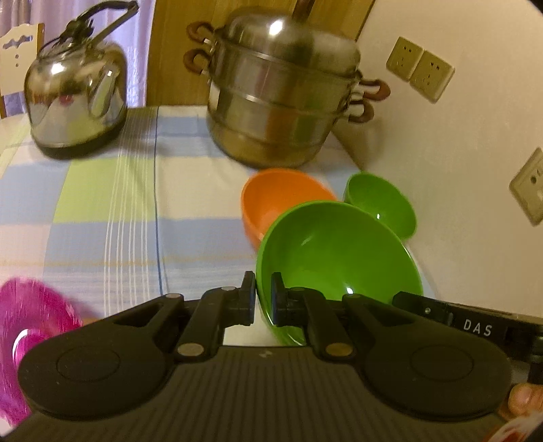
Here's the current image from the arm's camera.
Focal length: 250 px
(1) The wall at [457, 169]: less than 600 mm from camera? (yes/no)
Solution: Yes
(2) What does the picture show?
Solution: A black gripper holds a green bowl over a table with a checked cloth, where there are other colourful bowls, a kettle and a stacked steel pot.
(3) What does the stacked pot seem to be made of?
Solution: Shiny metal, likely stainless steel
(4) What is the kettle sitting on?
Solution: A checked tablecloth
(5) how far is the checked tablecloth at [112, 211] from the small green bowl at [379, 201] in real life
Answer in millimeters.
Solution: Roughly 464 mm in a straight line.
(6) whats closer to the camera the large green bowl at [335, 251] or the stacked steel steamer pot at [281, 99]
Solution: The large green bowl is nearer.
